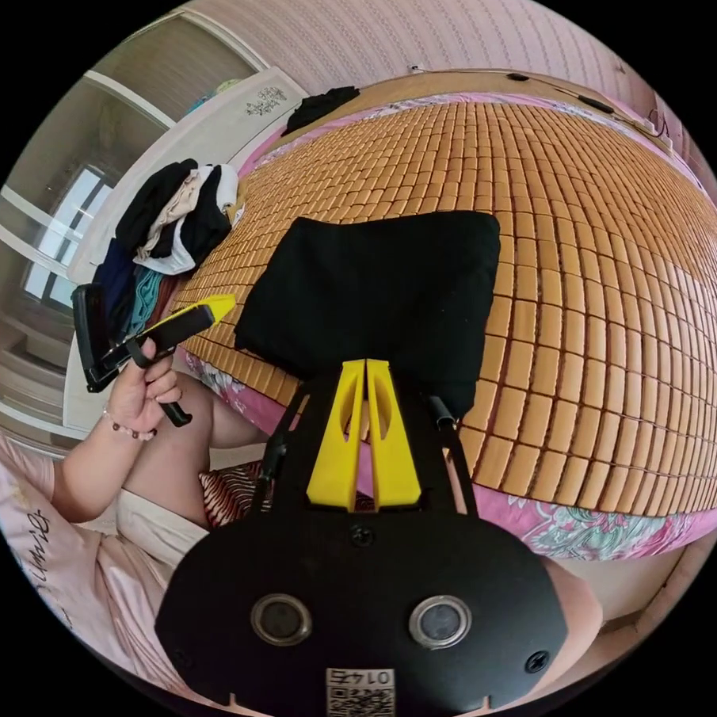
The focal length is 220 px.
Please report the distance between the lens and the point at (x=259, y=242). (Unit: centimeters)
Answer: 42.4 centimeters
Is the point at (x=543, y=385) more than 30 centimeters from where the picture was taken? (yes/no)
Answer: no
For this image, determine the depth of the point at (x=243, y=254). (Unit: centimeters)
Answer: 44.2 centimeters
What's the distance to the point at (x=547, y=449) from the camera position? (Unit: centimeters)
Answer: 13.2 centimeters
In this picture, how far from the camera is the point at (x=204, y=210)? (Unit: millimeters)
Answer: 477 millimeters
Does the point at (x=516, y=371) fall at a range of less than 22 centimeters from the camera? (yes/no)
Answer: yes
